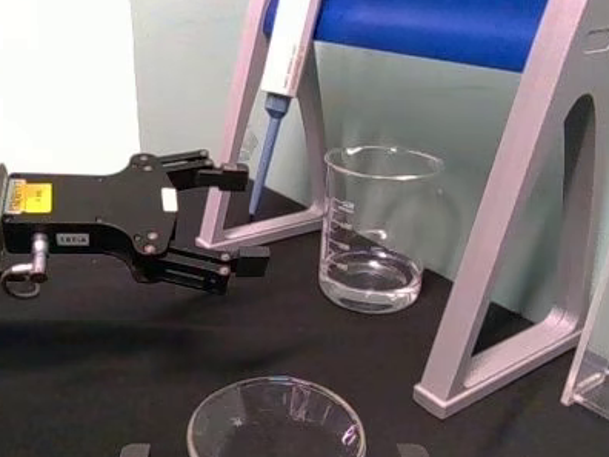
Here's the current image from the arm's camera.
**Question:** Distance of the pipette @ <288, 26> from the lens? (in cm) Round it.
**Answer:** ~47 centimetres

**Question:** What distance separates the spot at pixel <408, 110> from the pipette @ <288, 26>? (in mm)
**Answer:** ~155 millimetres

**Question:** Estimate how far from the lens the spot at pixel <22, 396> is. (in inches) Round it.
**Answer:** ~14 inches

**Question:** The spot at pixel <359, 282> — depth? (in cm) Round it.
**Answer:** ~49 centimetres

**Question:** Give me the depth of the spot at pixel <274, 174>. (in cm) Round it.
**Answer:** ~76 centimetres

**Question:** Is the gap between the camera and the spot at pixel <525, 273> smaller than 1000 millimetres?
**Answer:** Yes

